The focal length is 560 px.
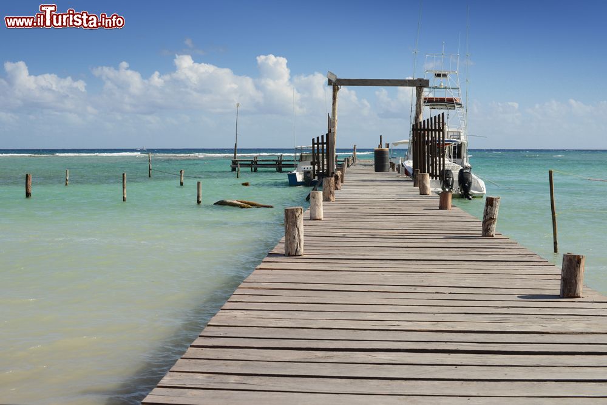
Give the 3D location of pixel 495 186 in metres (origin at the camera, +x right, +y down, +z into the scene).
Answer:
(13.91, -1.14, 40.62)

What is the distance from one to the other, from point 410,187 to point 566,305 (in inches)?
541

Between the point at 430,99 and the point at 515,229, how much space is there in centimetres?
1338

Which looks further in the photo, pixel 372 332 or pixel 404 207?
pixel 404 207

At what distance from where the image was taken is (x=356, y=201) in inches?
601

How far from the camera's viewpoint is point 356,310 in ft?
18.0

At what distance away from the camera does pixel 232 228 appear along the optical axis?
17828 millimetres

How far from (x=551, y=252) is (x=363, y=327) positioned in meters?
10.6

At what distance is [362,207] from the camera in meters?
13.9

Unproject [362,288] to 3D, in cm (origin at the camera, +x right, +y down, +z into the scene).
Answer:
(66, 97, 632)

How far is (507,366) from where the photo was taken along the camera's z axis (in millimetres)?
4121

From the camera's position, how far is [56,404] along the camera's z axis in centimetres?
532

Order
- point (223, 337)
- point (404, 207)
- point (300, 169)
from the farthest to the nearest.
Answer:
1. point (300, 169)
2. point (404, 207)
3. point (223, 337)

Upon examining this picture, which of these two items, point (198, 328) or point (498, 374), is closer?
point (498, 374)

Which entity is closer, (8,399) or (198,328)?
(8,399)

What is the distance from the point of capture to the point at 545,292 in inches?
243

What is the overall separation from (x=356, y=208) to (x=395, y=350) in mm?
9459

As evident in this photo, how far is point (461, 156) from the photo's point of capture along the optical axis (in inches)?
1062

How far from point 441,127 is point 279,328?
1733 centimetres

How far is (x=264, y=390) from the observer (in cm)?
375

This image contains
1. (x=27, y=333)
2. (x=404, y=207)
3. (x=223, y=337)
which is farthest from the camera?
(x=404, y=207)

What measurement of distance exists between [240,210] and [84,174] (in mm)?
37512

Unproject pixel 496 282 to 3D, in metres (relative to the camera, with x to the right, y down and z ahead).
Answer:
(2.28, 0.94, 6.61)
